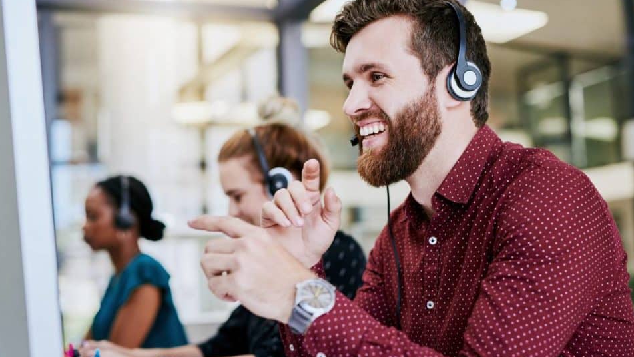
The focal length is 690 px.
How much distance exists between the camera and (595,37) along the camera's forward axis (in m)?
3.52

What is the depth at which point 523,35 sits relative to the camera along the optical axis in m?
2.27

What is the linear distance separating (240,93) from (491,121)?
2046 millimetres

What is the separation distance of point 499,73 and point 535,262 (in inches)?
59.1

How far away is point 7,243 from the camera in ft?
2.28

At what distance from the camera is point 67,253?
4306mm

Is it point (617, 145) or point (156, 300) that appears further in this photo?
point (617, 145)

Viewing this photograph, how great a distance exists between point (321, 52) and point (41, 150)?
2.45 m

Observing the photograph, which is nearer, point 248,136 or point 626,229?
point 248,136

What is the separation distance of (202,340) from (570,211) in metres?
2.75

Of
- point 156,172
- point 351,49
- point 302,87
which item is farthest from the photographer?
point 156,172

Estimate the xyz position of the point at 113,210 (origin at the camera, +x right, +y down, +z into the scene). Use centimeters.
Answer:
(-79, 12, 269)

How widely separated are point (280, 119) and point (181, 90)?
8.17 ft

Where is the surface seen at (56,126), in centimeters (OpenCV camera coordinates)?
(-166, -33, 443)

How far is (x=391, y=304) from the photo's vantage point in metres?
1.36

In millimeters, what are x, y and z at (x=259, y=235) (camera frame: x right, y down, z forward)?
(-69, 68, 826)

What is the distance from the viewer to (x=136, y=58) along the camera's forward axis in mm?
4360

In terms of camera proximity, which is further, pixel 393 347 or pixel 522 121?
pixel 522 121

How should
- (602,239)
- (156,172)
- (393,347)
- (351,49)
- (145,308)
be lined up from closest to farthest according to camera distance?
(393,347) → (602,239) → (351,49) → (145,308) → (156,172)

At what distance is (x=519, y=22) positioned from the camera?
212 cm

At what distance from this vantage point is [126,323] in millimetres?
2218

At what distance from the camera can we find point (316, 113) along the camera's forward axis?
10.5 ft

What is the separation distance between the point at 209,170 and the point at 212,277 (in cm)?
330
